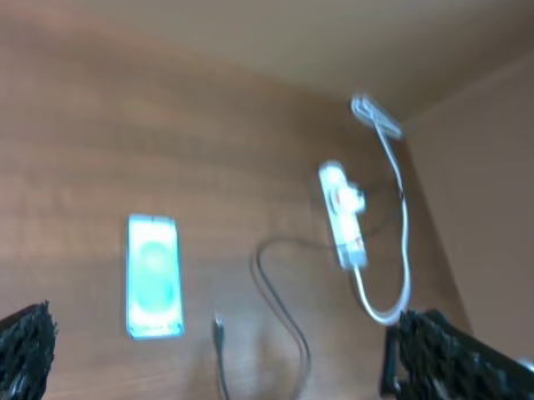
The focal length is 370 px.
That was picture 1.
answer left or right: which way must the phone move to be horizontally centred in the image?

Right

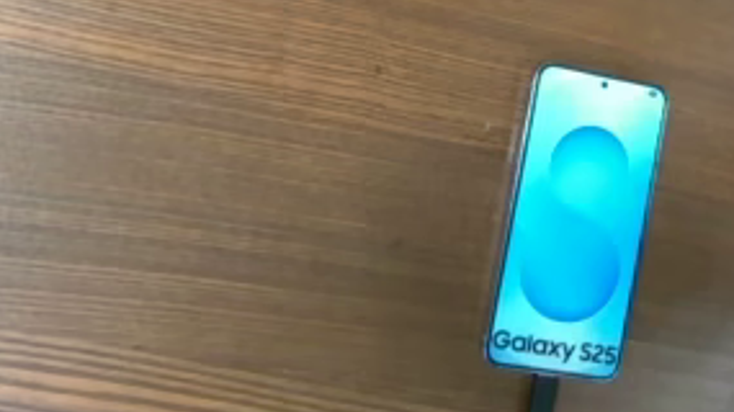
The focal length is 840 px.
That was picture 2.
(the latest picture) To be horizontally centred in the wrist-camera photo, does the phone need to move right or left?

Left

